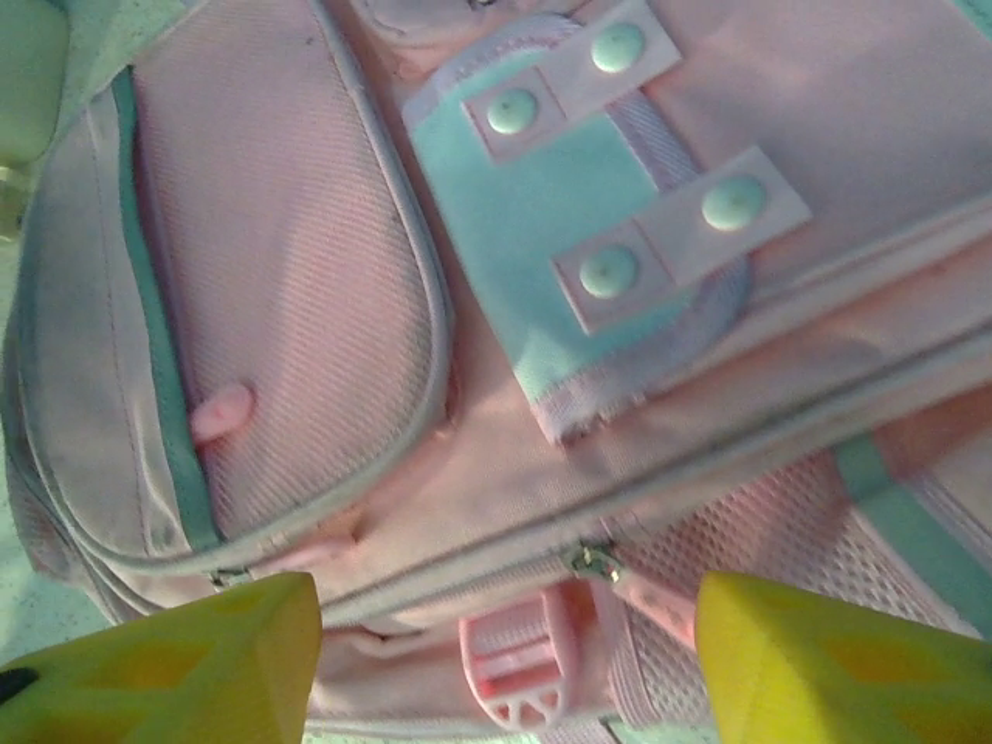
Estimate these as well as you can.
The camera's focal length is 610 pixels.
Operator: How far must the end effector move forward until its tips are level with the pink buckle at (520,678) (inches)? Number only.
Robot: 1.8
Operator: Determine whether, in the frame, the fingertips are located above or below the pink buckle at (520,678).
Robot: above
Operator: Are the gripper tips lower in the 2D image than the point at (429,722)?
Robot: no
